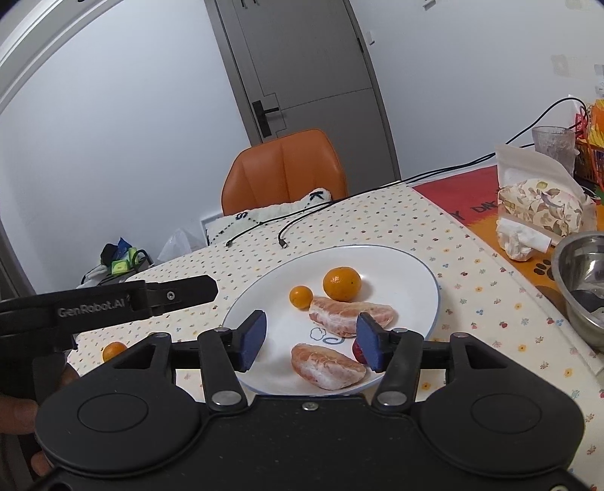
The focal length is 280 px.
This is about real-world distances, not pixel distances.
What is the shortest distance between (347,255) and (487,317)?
0.565 feet

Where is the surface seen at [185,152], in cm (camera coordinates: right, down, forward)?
(-80.4, -62.3, 162.2)

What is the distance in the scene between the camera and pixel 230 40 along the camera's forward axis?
1346mm

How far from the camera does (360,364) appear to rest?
20.2 cm

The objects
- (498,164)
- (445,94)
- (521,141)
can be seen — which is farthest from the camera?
(445,94)

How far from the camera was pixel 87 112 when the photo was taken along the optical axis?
1356 millimetres

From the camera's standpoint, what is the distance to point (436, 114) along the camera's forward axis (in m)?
1.094

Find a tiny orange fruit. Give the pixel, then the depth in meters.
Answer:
(301,297), 0.300 meters

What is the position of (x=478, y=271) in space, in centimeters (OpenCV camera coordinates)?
(18.4, 2.4, 27.0)

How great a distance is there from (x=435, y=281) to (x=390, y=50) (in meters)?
1.500

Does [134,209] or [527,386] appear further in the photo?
[134,209]

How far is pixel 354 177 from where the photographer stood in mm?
1820

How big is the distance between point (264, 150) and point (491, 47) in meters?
0.899

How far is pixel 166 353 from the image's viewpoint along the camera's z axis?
0.075 metres

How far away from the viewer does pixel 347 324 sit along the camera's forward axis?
24.2 cm

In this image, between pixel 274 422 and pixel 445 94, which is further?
pixel 445 94

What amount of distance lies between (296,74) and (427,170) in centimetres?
97.0

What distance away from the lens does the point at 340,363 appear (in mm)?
201

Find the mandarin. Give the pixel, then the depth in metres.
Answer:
(342,283), 0.283 metres
